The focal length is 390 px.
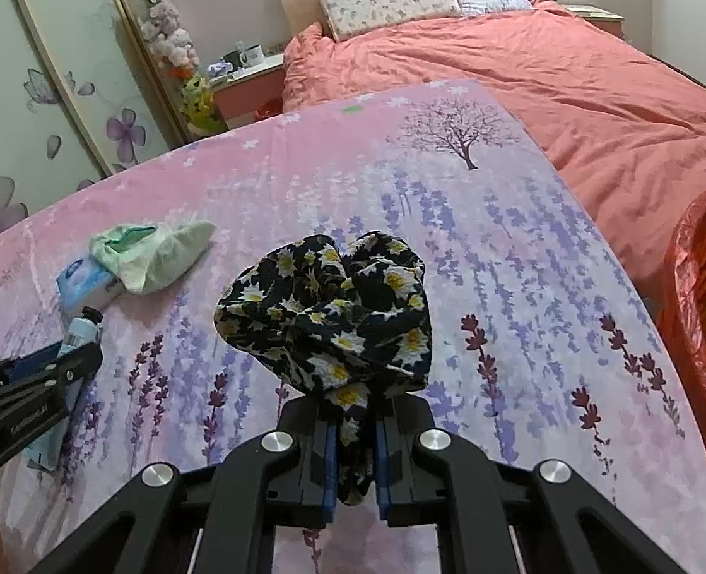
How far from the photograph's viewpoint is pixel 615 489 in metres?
0.108

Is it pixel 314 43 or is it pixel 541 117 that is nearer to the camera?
pixel 541 117

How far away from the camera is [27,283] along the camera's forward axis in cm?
32.2

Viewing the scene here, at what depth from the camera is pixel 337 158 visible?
0.305 meters

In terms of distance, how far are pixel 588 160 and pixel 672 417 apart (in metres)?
0.675

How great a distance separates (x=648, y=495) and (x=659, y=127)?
0.948 meters

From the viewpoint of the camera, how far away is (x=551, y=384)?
0.476 feet

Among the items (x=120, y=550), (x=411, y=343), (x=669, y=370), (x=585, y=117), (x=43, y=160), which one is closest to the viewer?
(x=120, y=550)

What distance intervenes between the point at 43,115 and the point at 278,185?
56.93 inches

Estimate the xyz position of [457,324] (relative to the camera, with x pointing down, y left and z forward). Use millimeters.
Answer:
(18, -49, 177)

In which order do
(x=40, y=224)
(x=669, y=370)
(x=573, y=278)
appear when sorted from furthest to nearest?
(x=40, y=224) > (x=573, y=278) > (x=669, y=370)

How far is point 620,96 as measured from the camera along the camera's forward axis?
0.763m

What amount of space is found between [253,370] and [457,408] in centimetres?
9.9

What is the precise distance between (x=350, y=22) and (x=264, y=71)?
1.556ft

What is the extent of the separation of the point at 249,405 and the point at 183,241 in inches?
4.91

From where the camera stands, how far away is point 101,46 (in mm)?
1330

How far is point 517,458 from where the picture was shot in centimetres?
13.0

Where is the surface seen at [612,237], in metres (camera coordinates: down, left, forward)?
(-0.071, -0.394, 0.493)

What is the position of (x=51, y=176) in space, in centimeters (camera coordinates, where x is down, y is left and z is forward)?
(-39.3, 112.1, 108.0)

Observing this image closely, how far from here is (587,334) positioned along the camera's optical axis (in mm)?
154

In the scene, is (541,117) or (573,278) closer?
(573,278)

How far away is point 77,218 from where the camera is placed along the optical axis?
38.7 centimetres

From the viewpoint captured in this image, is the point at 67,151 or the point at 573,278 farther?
the point at 67,151
